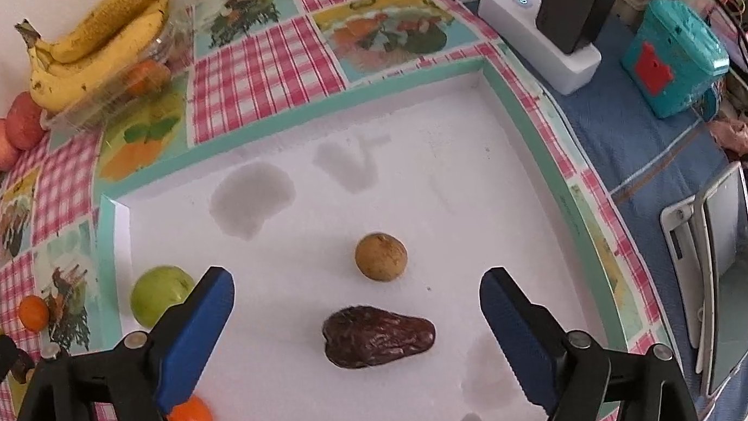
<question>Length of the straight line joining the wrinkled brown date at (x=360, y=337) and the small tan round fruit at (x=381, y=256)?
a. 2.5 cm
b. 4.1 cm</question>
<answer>b.</answer>
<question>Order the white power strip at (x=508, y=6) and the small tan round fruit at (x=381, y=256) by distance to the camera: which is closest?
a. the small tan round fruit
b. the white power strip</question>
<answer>a.</answer>
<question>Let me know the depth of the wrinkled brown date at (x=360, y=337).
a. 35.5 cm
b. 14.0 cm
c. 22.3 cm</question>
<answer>b.</answer>
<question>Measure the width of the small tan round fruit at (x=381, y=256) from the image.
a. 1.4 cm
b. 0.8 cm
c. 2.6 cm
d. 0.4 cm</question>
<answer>c.</answer>
